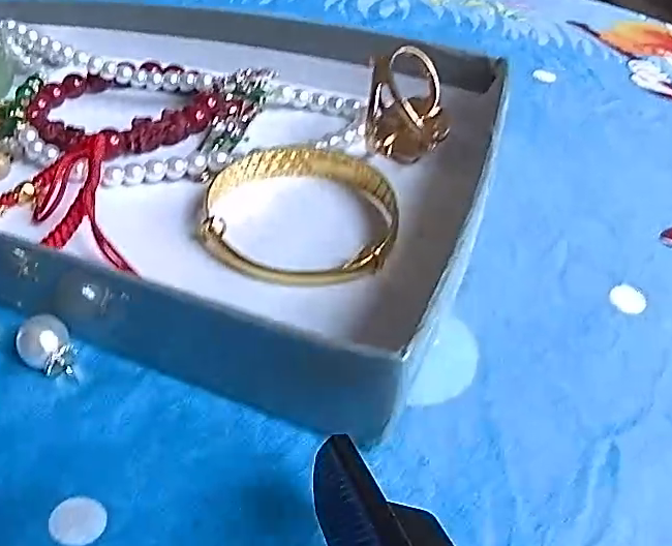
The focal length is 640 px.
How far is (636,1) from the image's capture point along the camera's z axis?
2.532 ft

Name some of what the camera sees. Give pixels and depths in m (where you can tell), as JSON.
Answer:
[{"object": "gold bangle", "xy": [303, 215]}, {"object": "grey shallow tray", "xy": [246, 350], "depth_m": 0.133}, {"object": "dark red bead bracelet", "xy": [112, 107]}]

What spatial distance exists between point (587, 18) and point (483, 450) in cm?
39.5

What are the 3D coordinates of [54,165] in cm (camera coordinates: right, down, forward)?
(-9.5, -3.8, 20.1)

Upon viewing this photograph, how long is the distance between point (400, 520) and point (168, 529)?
5.5 centimetres

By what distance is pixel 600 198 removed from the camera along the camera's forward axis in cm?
23.2

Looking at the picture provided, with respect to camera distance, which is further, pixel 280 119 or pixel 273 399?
pixel 280 119

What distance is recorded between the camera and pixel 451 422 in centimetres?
15.0

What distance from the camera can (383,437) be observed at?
0.137m

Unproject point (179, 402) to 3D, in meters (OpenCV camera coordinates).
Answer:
(-0.037, 0.031, 0.147)

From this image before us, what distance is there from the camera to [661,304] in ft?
0.620

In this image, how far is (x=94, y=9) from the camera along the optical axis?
0.955ft

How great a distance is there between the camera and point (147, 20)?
286 mm

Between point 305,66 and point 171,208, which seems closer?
point 171,208

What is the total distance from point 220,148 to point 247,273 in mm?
64

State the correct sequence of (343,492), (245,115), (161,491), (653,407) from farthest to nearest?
(245,115), (653,407), (161,491), (343,492)

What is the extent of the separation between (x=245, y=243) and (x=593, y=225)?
4.93 inches

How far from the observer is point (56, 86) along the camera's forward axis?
0.252m
